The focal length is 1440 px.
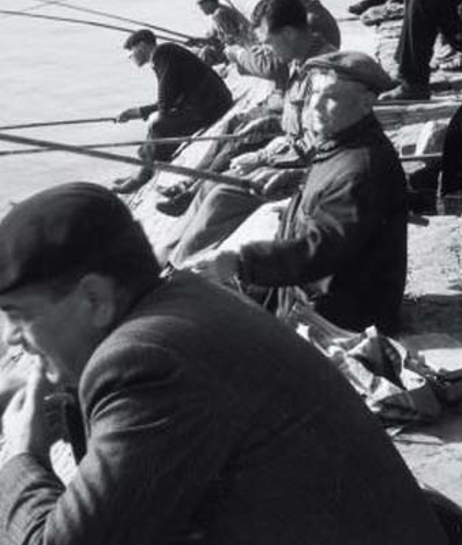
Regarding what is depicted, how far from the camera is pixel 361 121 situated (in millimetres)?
4775

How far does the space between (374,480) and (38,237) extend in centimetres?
64

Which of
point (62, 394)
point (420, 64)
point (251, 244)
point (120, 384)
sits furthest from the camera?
point (420, 64)

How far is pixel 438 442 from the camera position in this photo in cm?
437

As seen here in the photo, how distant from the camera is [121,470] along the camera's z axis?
2.15 meters

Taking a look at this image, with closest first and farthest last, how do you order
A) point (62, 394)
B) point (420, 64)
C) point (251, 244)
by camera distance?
point (62, 394), point (251, 244), point (420, 64)

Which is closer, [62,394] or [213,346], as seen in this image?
[213,346]

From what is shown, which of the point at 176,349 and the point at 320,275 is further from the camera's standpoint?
the point at 320,275

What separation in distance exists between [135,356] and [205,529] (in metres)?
0.32

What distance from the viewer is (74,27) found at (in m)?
23.9

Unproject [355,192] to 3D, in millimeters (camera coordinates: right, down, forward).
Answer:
(405, -260, 4703)

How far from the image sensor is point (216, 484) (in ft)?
7.20

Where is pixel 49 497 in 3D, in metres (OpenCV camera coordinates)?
(-0.30, 0.37, 2.38)

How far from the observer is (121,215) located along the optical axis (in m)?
2.32

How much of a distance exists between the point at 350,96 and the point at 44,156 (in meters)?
10.3

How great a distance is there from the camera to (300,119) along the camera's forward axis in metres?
5.08

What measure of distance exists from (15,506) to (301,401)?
535 mm

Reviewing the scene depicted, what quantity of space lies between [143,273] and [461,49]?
7757 mm

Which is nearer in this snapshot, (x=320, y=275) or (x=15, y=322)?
(x=15, y=322)

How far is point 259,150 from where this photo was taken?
7.68m

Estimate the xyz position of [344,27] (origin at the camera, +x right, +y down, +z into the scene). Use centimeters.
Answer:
(103, -223, 1309)

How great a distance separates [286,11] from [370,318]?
224 centimetres

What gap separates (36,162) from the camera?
1446 centimetres
